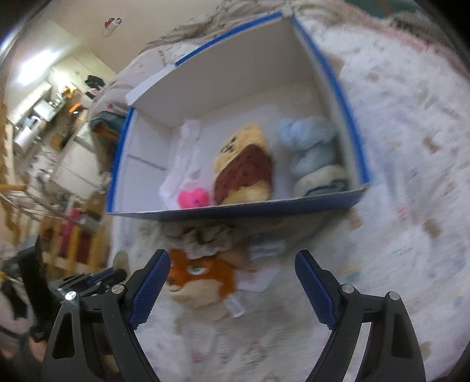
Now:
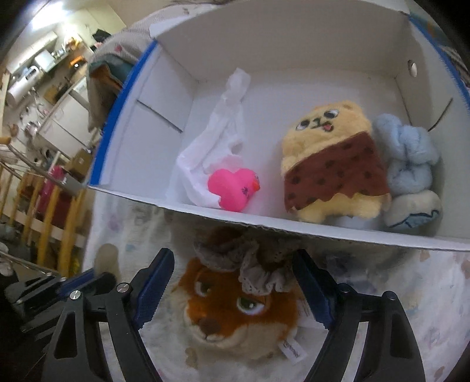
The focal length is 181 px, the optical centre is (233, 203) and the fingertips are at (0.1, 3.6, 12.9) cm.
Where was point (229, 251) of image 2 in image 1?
[182, 236]
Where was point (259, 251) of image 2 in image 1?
[199, 233]
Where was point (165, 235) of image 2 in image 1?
[160, 241]
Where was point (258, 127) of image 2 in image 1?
[208, 158]
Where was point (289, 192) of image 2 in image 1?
[214, 196]
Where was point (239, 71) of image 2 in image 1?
[188, 122]
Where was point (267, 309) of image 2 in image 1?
[208, 271]
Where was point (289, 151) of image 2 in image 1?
[215, 170]
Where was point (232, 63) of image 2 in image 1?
[188, 111]
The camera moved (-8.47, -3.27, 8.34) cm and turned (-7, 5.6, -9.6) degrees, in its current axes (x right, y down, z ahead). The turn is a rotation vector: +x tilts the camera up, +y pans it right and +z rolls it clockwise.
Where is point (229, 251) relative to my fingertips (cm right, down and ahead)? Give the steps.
Match in image 1: (182, 236)
Lens distortion: small
Corrected for the turn = (182, 236) rotated by (7, -5.6, 9.6) degrees = (160, 204)
Disparity in x = 160 - 229 = -69 px
Pixels from centre = 160 - 233 = -73 px
Depth = (focal length * move right - pixels from centre * move ahead) / disparity = (181 * (-8.47) - (-73) * 8.34) / (-69) = (-1533.07 - (-608.82)) / (-69) = -924.25 / (-69) = 13.4 cm
Right of the camera = (x - centre x) * depth / focal length = (229 - 233) * 13.4 / 181 = -0.3 cm
Down from the camera = (y - centre y) * depth / focal length = (251 - 203) * 13.4 / 181 = 3.6 cm
Offset = (right, down, depth) - fingertips = (-0.3, 3.6, 13.4) - (0.1, 3.6, 12.9) = (-0.4, 0.0, 0.5) cm
Is that point where the fingertips would close? yes
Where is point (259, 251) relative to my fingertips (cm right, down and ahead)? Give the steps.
Match in image 1: (199, 233)
Lens distortion: small
Corrected for the turn = (199, 233) rotated by (7, -5.6, 9.6) degrees = (178, 204)
Disparity in x = 178 - 259 = -81 px
Pixels from centre = 178 - 233 = -55 px
Depth = (focal length * move right - pixels from centre * move ahead) / disparity = (181 * (-8.47) - (-55) * 8.34) / (-81) = (-1533.07 - (-458.7)) / (-81) = -1074.37 / (-81) = 13.3 cm
Right of the camera = (x - centre x) * depth / focal length = (259 - 233) * 13.3 / 181 = 1.9 cm
Down from the camera = (y - centre y) * depth / focal length = (251 - 203) * 13.3 / 181 = 3.5 cm
Offset = (right, down, depth) - fingertips = (1.9, 3.5, 13.3) - (0.1, 3.6, 12.9) = (1.8, -0.1, 0.4) cm
Is that point where the fingertips would close? yes
